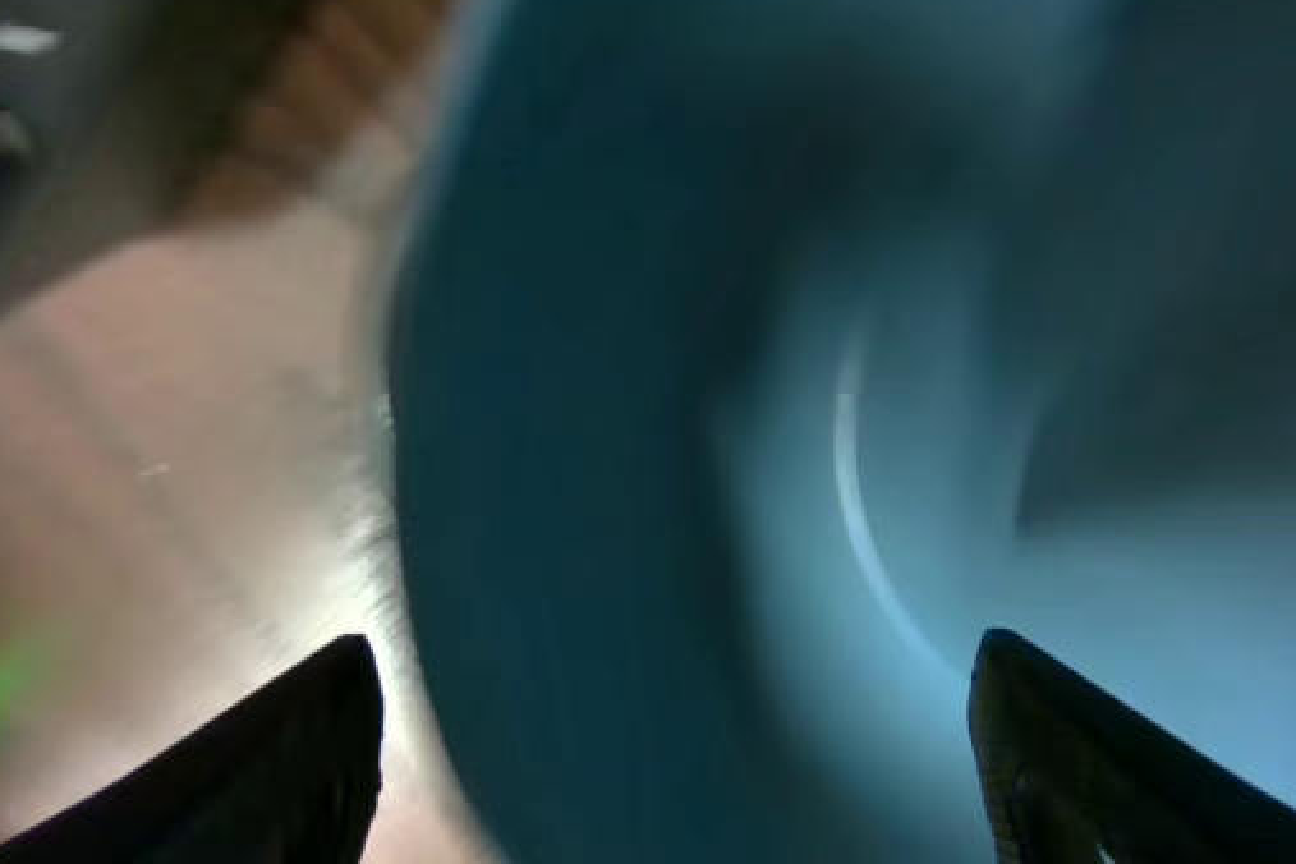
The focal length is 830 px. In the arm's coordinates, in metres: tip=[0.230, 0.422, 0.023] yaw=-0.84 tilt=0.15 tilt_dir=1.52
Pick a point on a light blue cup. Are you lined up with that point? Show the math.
Light blue cup: pixel (939, 292)
Where the gripper would land: (681, 554)
Error right in the picture ≈ 0.033 m
Error up in the picture ≈ 0.041 m
Picture right, in the arm's axes = (cos(yaw), sin(yaw)) = (cos(-0.84), sin(-0.84)) = (0.667, -0.745)
Picture up, in the arm's axes = (-sin(yaw), cos(yaw)) = (0.745, 0.667)
Move = error right * picture right + error up * picture up = 0.033 * (0.667, -0.745) + 0.041 * (0.745, 0.667) = (0.053, 0.003) m
New position = tip + move = (0.230, 0.422) + (0.053, 0.003) = (0.283, 0.425) m
Length of the move = sqrt(0.053^2 + 0.003^2) = 0.053 m
Lined up (within 0.02 m)? 0.053 >= 0.02, so no
